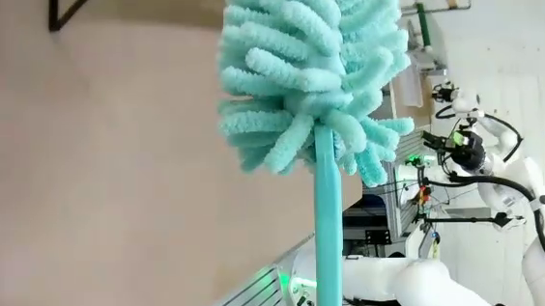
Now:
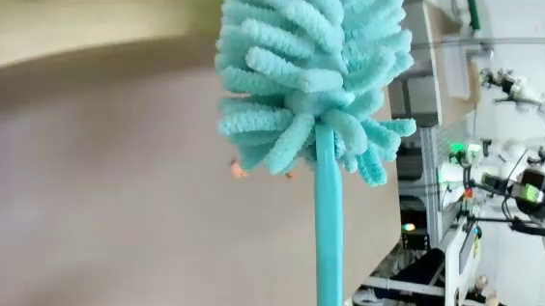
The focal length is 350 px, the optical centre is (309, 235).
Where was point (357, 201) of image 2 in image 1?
hidden
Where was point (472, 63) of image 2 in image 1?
[426, 79]
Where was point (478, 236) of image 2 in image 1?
[437, 241]
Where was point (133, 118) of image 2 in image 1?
[201, 50]
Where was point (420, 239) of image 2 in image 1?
[382, 234]
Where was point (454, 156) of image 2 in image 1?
[410, 162]
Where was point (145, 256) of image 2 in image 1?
[199, 129]
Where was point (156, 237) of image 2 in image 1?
[206, 121]
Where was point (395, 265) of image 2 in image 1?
hidden
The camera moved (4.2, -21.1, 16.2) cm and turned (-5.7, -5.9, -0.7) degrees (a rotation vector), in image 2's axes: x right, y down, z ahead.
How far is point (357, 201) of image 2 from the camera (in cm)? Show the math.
Same point in image 1: hidden, so can't triangulate
Depth by eye ≈ 59.8 cm
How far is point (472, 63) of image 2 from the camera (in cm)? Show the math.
Same point in image 1: (426, 79)
Lens distortion: too large to triangulate
Depth by eye ≈ 174.3 cm
